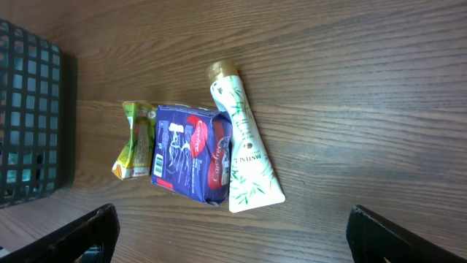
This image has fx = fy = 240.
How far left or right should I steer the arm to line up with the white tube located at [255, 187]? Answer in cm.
right 3.1 cm

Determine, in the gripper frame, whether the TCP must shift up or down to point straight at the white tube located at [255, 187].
down

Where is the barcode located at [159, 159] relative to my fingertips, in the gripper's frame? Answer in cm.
left 11.0 cm, down 11.7 cm, forward 23.4 cm

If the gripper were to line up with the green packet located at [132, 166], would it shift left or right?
left

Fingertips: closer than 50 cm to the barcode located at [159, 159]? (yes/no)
yes

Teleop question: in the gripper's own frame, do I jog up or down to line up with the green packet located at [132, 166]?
down

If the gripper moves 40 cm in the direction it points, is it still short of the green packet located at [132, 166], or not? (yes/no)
no

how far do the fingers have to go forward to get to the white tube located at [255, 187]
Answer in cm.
approx. 18.2 cm

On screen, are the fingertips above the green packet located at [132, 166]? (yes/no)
no

